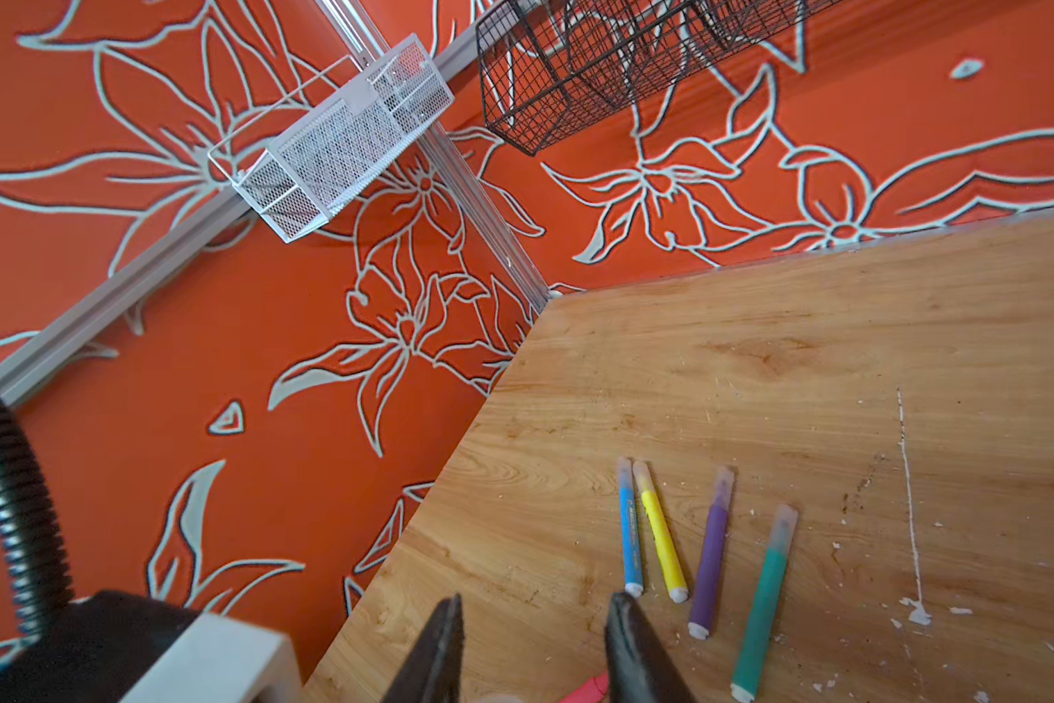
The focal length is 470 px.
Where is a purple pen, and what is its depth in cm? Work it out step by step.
Pixel: (715, 533)
Endpoints: (697, 638), (729, 469)
Size in pixels = √((729 − 697)² + (638 − 469)²) = 172 px
Physical size ≈ 13.5 cm
Depth = focal length × physical size / size in pixels = 470 × 13.5 / 172 = 36.9 cm
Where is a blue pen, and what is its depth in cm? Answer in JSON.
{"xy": [623, 464], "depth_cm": 49.3}
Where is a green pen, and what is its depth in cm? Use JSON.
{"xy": [748, 672], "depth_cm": 31.0}
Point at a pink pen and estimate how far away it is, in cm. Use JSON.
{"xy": [590, 692], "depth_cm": 36.5}
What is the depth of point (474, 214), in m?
0.82
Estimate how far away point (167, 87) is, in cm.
53.4
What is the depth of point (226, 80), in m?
0.58
